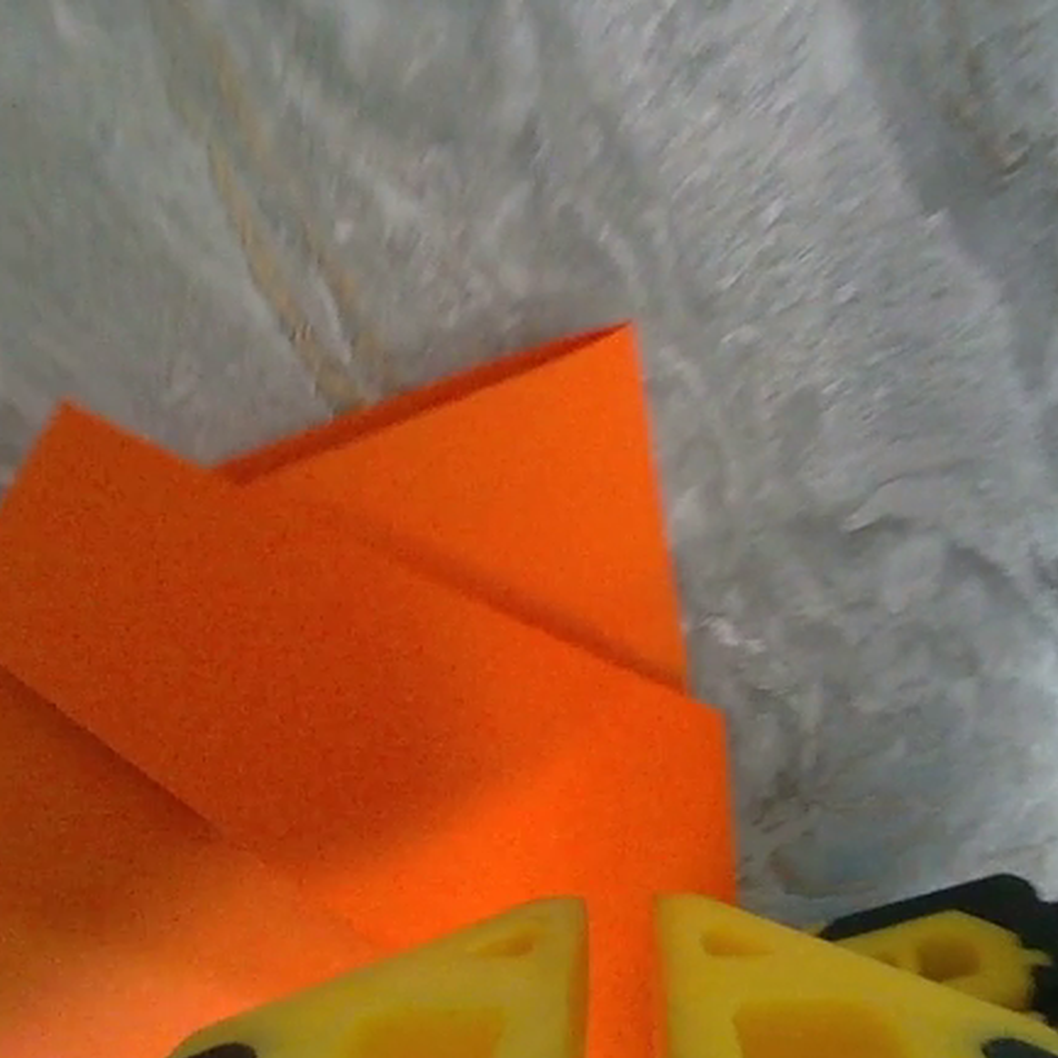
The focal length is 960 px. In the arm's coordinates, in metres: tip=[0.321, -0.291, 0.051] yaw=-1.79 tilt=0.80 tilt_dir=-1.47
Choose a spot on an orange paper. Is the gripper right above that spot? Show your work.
Orange paper: at (433, 758)
Going straight down, the gripper lands at: (451, 851)
Offset right in the picture ≈ -0.002 m
Offset up in the picture ≈ 0.012 m
Picture right, in the arm's axes = (cos(yaw), sin(yaw)) = (cos(-1.79), sin(-1.79)) = (-0.217, -0.976)
Picture up, in the arm's axes = (-sin(yaw), cos(yaw)) = (0.976, -0.217)
Move = offset right · picture right + offset up · picture up = -0.002 · (-0.217, -0.976) + 0.012 · (0.976, -0.217) = (0.012, -0.001) m
Goal = tip + move = (0.321, -0.291) + (0.012, -0.001) = (0.333, -0.292) m
Length of the move = √(0.012² + (-0.001)²) = 0.012 m
Lined up (within 0.02 m)? 0.012 < 0.02, so yes
